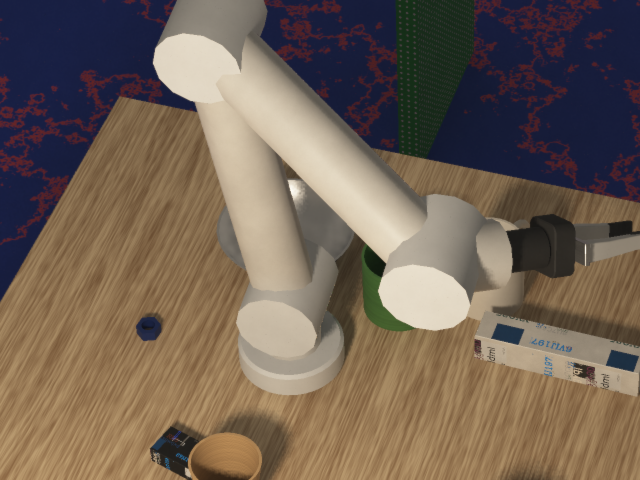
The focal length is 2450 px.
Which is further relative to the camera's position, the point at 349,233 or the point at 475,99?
the point at 475,99

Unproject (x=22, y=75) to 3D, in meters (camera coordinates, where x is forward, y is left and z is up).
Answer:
(4.659, 0.565, 0.313)

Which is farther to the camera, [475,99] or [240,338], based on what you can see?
[475,99]

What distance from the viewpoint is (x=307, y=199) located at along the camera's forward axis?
3.038 m

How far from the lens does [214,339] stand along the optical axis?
290.8cm

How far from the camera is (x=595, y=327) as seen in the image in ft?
9.506

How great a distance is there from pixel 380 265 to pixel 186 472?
37.0 cm

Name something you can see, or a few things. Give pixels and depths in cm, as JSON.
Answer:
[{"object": "nut", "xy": [148, 324], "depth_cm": 292.1}]

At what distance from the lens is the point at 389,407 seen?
2.823 m

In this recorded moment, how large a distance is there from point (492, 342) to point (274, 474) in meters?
0.301

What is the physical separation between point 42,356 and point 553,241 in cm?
69.6

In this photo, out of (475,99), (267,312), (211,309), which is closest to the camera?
(267,312)

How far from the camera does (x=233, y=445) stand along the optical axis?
8.893ft

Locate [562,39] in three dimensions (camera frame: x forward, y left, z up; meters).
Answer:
(4.670, -0.462, 0.382)

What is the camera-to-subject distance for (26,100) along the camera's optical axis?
4609 mm

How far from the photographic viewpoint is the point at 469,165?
443.9 centimetres

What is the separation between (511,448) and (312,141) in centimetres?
49.5

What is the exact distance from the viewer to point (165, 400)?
284.4 centimetres
